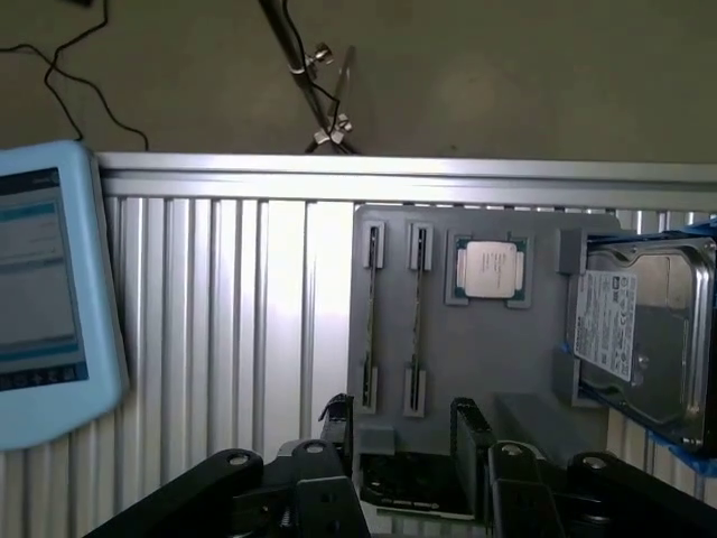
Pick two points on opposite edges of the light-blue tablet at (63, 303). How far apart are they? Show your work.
Real size ≈ 22.0 cm
Endpoints: (63, 141), (63, 433)
Size in the image = 433 - 141 = 292 px
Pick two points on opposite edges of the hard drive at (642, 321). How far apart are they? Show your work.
Real size ≈ 10.2 cm
Endpoints: (642, 238), (643, 425)
Size in the image = √((643 - 642)² + (425 - 238)²) = 187 px
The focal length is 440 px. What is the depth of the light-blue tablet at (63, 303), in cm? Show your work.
Depth = focal length · real size / size in the image = 440 · 22.0 / 292 = 33.2 cm
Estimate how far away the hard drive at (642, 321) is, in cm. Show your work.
Depth = focal length · real size / size in the image = 440 · 10.2 / 187 = 24.0 cm
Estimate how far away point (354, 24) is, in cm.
118.1
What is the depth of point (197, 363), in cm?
36.6
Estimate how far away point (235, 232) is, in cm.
36.3
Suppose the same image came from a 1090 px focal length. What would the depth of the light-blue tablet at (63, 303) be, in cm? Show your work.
Depth = focal length · real size / size in the image = 1090 · 22.0 / 292 = 82.1 cm
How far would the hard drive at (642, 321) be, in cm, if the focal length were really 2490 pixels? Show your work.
Depth = focal length · real size / size in the image = 2490 · 10.2 / 187 = 135.8 cm
